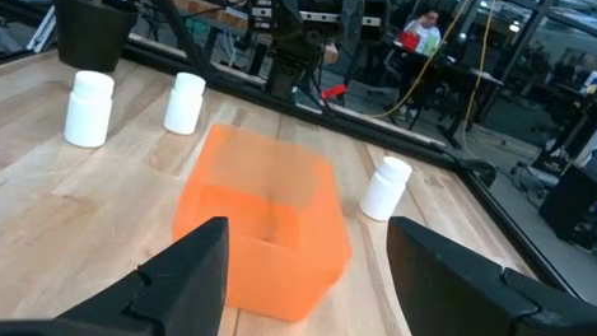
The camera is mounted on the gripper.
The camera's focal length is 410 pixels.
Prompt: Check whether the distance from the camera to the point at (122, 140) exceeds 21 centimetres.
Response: yes

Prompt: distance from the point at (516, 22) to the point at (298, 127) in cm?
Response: 399.3

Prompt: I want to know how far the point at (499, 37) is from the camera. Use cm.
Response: 392.9

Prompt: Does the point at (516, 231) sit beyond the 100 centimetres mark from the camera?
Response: no

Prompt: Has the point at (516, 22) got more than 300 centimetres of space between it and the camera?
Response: yes

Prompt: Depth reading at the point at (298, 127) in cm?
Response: 70.2

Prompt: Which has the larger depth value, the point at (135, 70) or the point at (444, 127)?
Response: point at (444, 127)

